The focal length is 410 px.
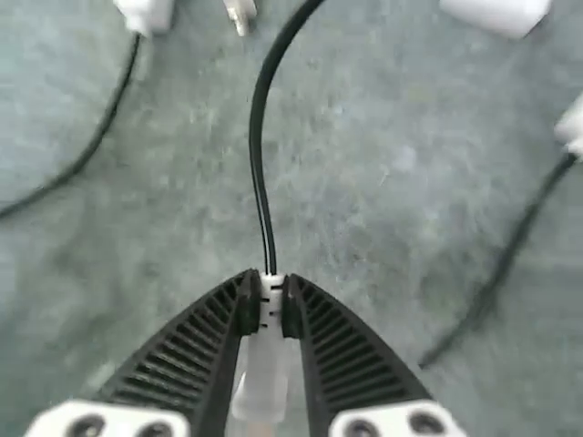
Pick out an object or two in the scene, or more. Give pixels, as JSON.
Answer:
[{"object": "two-prong plug", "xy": [262, 383]}]

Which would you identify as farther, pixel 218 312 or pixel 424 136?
pixel 424 136

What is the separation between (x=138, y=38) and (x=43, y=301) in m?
0.148

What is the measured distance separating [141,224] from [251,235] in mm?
57

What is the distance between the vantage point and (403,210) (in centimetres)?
21.0

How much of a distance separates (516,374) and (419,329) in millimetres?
49

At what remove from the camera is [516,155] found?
0.214 meters

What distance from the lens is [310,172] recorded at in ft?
0.706

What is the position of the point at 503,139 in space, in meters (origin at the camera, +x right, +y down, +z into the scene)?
(0.106, -0.041, 0.216)

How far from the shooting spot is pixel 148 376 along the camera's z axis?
84 mm

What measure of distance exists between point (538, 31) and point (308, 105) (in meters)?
0.133

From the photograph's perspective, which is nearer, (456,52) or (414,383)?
(414,383)

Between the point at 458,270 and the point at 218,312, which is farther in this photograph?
the point at 458,270

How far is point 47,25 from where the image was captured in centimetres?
23.4

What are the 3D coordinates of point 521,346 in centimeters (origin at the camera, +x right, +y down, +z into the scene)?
(10.6, 6.1, 19.8)

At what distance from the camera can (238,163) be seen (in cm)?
21.7

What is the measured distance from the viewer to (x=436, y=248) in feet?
0.678

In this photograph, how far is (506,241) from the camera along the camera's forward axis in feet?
0.678
